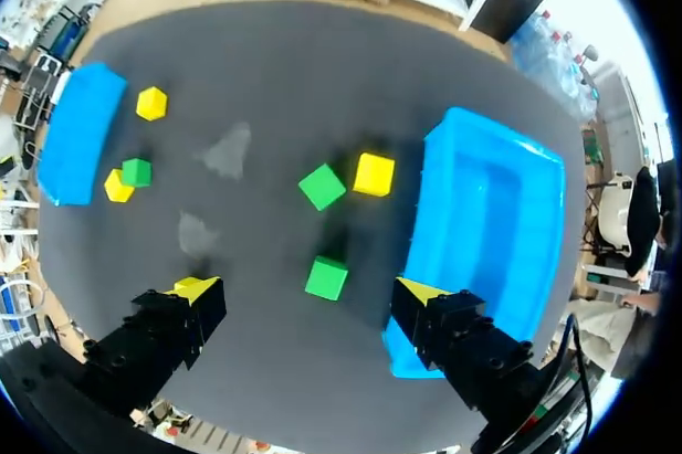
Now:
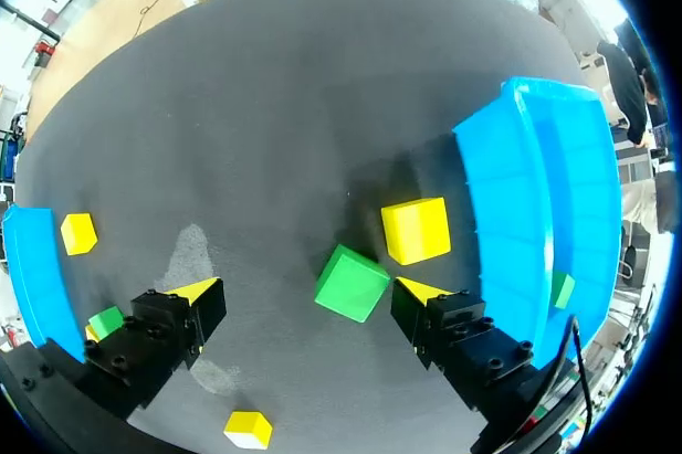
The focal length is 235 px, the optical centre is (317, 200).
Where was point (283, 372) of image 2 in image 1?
[249, 247]
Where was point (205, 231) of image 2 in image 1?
[251, 133]
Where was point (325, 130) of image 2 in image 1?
[346, 107]
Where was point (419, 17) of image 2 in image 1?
[441, 65]
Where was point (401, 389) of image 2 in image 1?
[323, 308]
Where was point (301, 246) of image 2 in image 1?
[303, 162]
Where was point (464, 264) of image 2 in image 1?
[400, 224]
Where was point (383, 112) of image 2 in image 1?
[384, 111]
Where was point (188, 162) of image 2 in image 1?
[259, 92]
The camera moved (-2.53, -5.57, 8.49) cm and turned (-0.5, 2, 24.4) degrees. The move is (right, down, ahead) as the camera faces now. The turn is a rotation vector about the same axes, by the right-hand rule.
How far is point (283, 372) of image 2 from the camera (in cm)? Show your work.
Match in image 1: (249, 247)
Lens distortion: too large to triangulate
Depth by eye: about 13.6 cm
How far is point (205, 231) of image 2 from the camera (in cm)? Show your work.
Match in image 1: (251, 133)
Lens distortion: too large to triangulate
Depth by eye: about 14.2 cm
